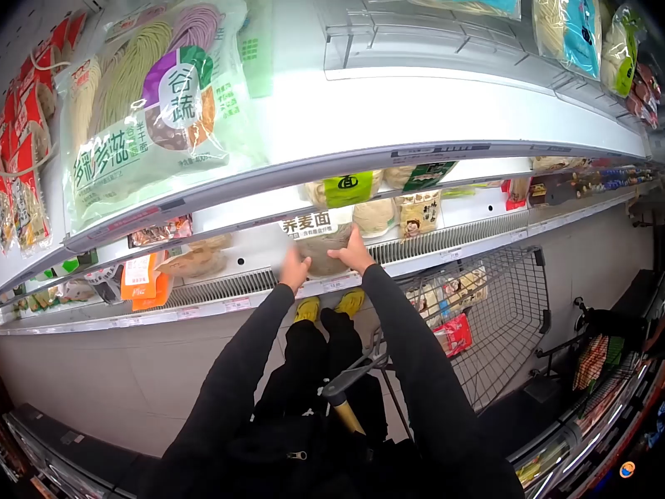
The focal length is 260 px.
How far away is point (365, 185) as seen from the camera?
412 millimetres

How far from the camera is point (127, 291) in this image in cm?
61.6

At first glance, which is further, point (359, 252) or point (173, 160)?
point (359, 252)

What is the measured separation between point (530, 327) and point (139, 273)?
4.718 feet

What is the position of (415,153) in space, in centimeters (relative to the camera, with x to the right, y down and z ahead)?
(6.5, -7.5, 18.3)

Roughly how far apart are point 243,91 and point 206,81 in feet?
0.126

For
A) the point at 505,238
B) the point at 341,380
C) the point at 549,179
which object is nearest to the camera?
the point at 341,380

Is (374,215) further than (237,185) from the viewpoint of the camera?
Yes

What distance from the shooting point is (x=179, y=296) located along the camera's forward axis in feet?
2.804

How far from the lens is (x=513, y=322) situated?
0.889m

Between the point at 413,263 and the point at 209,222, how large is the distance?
2.276 feet

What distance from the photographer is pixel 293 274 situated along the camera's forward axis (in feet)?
1.821

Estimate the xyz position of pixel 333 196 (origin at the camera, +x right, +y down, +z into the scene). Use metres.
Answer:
(0.002, -0.089, 0.421)

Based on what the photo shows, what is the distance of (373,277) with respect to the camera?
50.7cm

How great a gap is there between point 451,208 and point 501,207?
271 mm

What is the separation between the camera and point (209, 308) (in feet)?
2.746

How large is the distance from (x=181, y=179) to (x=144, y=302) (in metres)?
0.720

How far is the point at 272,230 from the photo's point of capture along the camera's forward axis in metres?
0.840

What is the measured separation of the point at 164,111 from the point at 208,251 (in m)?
0.564

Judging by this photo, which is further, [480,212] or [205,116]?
[480,212]

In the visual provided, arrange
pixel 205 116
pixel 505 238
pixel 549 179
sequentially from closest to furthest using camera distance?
pixel 205 116 → pixel 549 179 → pixel 505 238

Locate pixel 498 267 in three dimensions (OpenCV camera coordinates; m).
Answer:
(0.669, 0.072, 0.876)

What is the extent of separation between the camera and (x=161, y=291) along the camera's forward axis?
650 mm
